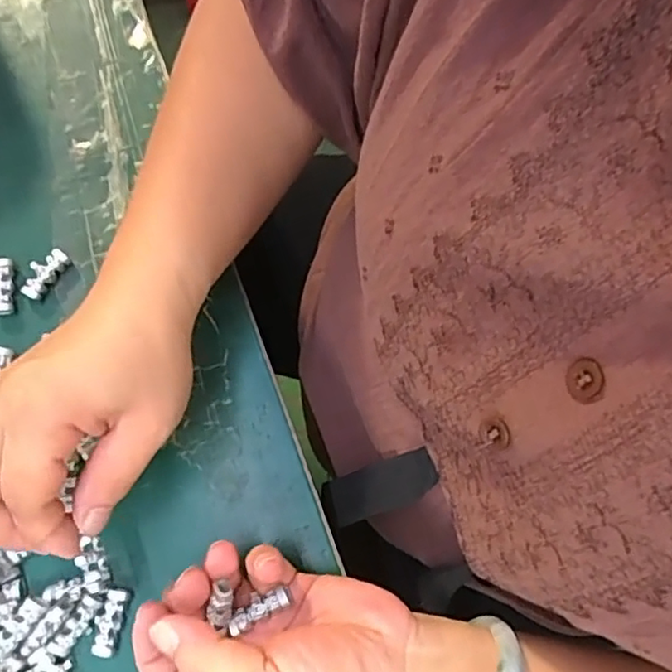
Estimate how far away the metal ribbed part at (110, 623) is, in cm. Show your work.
Endpoints: (118, 587), (98, 657)
Real size ≈ 3.5 cm
Size in the image = √((118 - 98)² + (657 - 587)²) = 73 px
Focal length ≈ 610 px
Depth = focal length × real size / size in the image = 610 × 3.5 / 73 = 29.2 cm
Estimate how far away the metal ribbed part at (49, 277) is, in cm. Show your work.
Endpoints: (61, 250), (24, 296)
Real size ≈ 3.2 cm
Size in the image = √((61 - 24)² + (296 - 250)²) = 59 px
Depth = focal length × real size / size in the image = 610 × 3.2 / 59 = 33.1 cm
